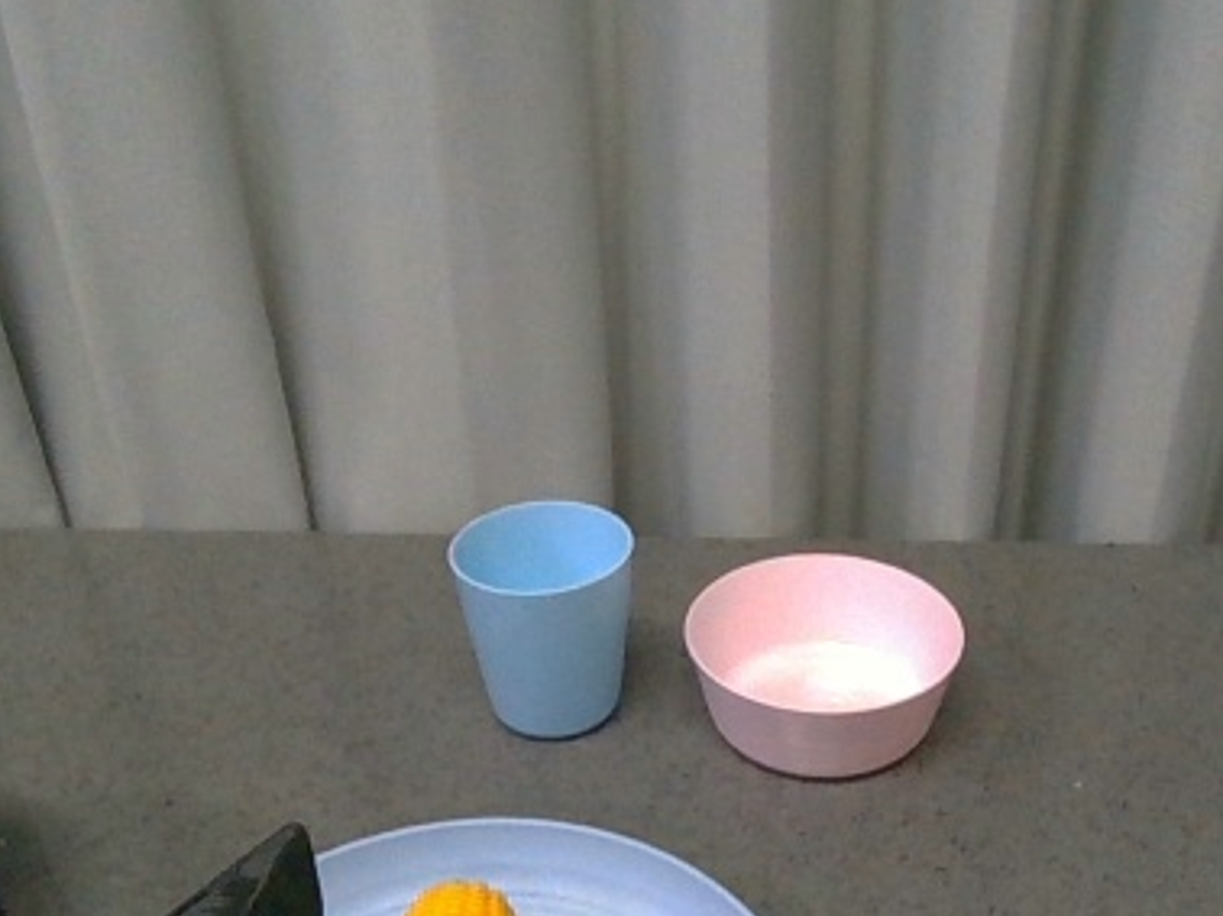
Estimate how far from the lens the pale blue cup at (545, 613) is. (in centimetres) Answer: 51.8 cm
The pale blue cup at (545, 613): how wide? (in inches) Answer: 2.6 in
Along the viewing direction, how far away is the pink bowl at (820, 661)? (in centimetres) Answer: 60.8 cm
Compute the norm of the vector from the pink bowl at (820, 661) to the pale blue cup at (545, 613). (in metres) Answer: 0.150 m
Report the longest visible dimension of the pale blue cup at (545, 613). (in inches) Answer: 4.2 in
